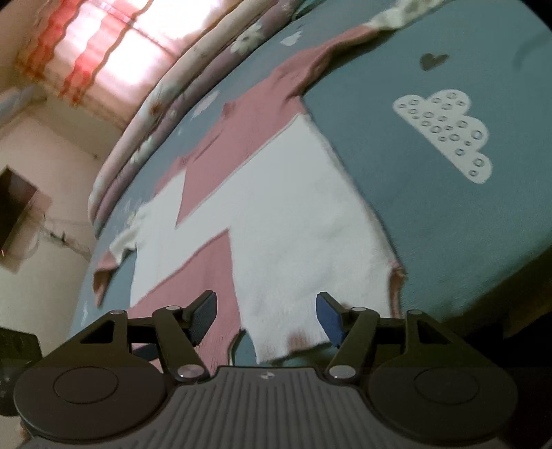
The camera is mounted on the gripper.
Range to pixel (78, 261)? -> It's 158.9 centimetres away.
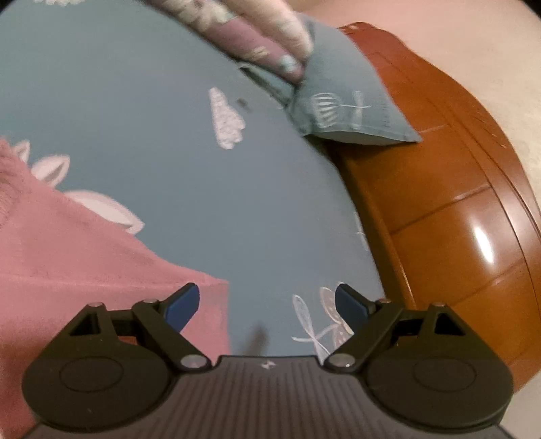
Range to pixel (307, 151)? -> It's 59.8 centimetres away.
